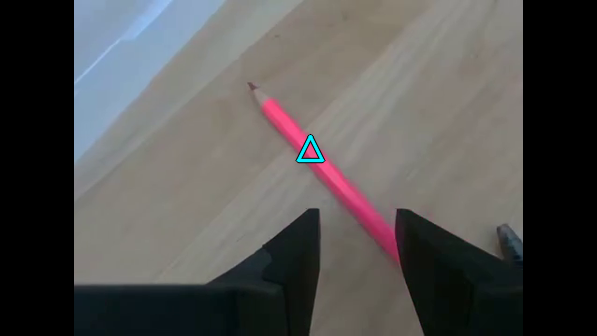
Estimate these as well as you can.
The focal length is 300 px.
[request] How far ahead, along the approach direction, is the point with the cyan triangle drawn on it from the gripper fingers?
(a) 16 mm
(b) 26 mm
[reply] (b)
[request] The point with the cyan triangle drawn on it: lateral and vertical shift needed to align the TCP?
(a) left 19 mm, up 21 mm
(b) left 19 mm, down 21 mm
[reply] (a)
